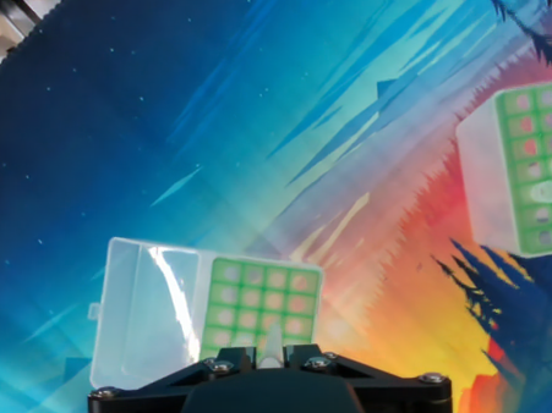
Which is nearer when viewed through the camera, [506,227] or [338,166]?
[506,227]

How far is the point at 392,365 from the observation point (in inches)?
21.60

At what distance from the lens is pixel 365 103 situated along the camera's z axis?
1.821 feet

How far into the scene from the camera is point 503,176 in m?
0.42

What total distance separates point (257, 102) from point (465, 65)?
0.21 meters

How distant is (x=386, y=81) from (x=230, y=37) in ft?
0.54

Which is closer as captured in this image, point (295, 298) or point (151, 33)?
point (295, 298)

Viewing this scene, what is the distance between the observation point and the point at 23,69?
57.5cm

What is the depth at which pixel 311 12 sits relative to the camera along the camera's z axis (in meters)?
0.56

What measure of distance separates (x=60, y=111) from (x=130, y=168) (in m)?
0.09

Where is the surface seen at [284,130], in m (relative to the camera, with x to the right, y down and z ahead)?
(0.009, -0.077, 0.559)

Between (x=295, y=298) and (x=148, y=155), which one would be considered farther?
(x=148, y=155)

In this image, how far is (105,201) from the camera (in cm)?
56.8

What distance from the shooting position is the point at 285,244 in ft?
1.83

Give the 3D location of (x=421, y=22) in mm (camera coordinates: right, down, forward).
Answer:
(145, -183, 552)

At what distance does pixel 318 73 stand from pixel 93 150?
244mm

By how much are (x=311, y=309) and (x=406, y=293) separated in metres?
0.17

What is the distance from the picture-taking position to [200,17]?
566 mm

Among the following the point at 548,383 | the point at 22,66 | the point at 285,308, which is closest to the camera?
the point at 285,308

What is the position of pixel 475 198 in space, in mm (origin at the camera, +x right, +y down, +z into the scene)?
(187, -7, 519)

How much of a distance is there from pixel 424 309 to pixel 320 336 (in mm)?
106

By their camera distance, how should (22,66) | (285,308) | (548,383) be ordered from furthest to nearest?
1. (22,66)
2. (548,383)
3. (285,308)

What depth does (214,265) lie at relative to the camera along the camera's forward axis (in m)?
0.42
